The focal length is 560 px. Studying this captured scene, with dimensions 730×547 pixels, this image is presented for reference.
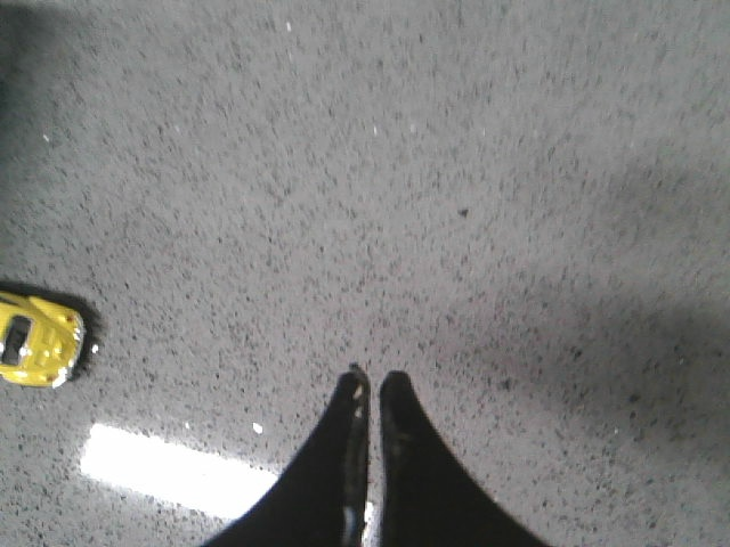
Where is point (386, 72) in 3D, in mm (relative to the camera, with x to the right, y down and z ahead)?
(10, -111, 330)

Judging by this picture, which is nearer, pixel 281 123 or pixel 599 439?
pixel 599 439

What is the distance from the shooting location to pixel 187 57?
0.351m

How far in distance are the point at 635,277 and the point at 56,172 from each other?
0.340 meters

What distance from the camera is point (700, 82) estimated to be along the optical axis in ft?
0.985

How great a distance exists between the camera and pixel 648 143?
0.977ft

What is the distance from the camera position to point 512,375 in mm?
284

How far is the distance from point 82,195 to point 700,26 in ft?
1.204

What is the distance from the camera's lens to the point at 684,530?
258 millimetres

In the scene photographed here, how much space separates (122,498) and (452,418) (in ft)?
0.591

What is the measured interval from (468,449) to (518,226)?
0.118 m

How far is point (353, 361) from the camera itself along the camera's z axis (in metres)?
0.297

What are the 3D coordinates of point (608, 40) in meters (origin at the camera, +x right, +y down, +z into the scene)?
(0.133, -0.123, 0.313)

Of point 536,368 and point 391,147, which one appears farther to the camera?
point 391,147

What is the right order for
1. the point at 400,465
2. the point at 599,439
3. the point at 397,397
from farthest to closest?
1. the point at 599,439
2. the point at 397,397
3. the point at 400,465

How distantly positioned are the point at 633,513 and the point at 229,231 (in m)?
0.251

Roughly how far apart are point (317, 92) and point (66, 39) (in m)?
0.176

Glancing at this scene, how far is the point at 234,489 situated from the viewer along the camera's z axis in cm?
29.3

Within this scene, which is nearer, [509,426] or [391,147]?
[509,426]

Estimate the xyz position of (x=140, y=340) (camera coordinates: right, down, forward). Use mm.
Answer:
(-129, 45, 317)

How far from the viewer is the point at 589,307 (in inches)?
11.22

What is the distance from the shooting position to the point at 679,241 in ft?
0.936

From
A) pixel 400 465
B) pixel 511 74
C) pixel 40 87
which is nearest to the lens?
pixel 400 465
